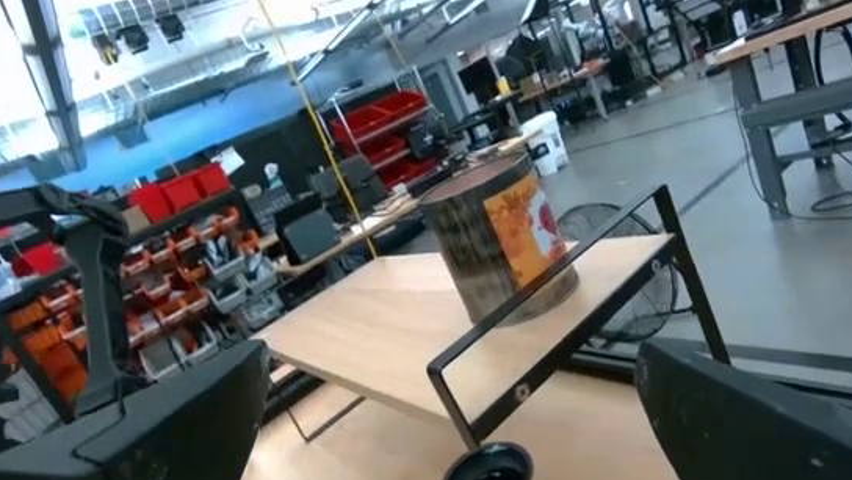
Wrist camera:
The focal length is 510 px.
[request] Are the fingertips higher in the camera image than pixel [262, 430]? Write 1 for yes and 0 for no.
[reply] 1.
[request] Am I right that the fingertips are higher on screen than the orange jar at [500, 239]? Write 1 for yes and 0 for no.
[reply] 0.
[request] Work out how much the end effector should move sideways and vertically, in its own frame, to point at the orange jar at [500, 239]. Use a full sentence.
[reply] The in-plane displacement from the gripper axis to the orange jar at [500, 239] amounts to 4.8 cm right and 3.0 cm down.
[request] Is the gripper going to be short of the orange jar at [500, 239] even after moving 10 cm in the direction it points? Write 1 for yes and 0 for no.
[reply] 1
